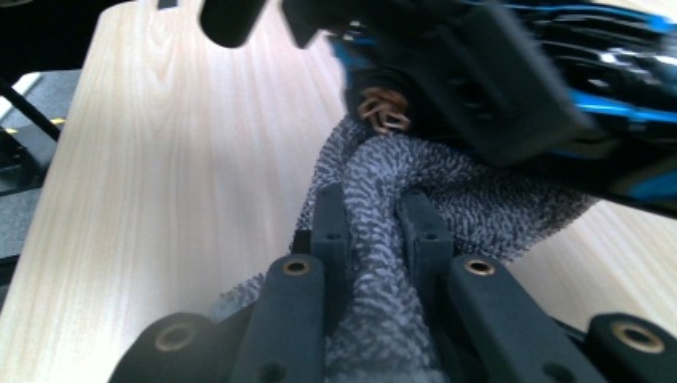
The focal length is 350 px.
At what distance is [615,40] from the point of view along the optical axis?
0.09 meters

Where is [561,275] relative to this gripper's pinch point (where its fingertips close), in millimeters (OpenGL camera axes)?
(99, -34, -55)

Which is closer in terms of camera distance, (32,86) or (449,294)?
(449,294)

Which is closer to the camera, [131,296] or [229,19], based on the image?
[229,19]

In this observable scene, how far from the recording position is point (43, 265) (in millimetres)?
189

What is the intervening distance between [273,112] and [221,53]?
0.337 ft

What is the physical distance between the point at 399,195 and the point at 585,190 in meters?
0.05

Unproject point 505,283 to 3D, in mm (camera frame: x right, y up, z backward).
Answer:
(31, -17, -65)

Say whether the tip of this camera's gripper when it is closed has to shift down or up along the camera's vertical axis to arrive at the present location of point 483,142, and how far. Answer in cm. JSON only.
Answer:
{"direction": "up", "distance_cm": 1.8}

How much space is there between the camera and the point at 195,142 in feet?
0.79

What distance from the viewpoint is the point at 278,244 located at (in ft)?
0.62

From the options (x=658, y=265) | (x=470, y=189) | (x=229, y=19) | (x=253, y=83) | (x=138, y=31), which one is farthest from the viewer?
(x=138, y=31)

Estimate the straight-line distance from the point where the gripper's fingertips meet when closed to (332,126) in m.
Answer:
0.14

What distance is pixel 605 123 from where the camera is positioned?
3.04 inches

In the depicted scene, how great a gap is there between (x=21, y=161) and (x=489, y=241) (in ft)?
5.28

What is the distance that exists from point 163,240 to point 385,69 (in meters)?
0.16

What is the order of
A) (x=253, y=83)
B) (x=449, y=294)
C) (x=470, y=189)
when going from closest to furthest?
(x=449, y=294) → (x=470, y=189) → (x=253, y=83)

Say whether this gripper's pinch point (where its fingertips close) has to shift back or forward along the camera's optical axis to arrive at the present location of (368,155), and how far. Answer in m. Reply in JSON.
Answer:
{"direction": "back", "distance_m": 0.020}

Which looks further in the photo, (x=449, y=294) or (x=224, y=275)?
(x=224, y=275)

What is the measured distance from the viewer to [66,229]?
20.4cm

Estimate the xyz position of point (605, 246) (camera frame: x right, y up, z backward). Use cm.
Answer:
(13.5, -2.8, -17.4)

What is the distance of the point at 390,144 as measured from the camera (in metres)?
0.09

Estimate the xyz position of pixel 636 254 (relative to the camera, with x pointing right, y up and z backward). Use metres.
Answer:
(0.148, -0.032, -0.171)

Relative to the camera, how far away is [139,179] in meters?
0.22

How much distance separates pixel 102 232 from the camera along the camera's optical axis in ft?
0.66

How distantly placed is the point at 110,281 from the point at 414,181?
0.566 feet

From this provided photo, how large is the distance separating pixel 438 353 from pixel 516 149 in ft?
0.16
